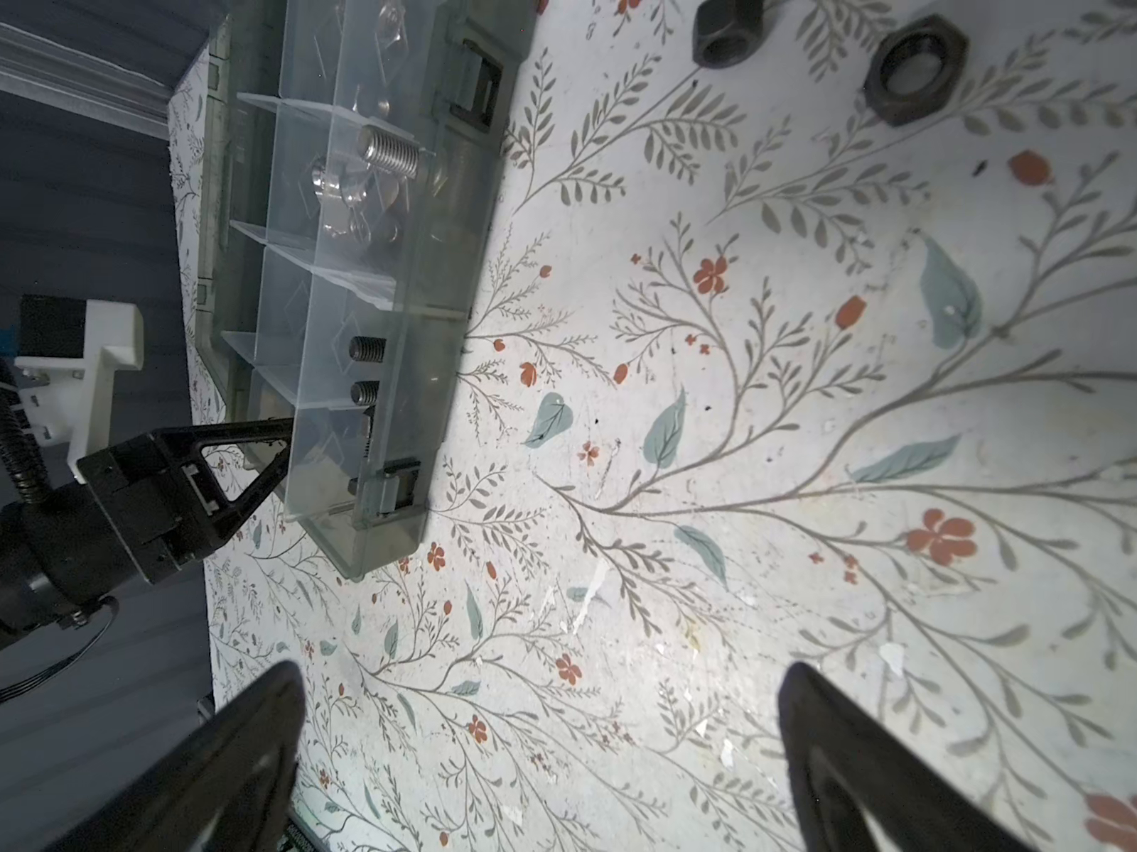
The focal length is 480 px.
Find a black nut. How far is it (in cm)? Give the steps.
Position in the image: (934, 37)
Edge pixels: (877, 50), (953, 91)
Apparent size = √((953 - 877)² + (91 - 50)²) = 86 px
Actual size ≈ 2.2 cm
Depth = focal length · actual size / apparent size = 480 · 2.2 / 86 = 12.3 cm
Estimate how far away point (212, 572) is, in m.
0.570
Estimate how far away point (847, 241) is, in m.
0.152
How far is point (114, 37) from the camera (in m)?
0.518
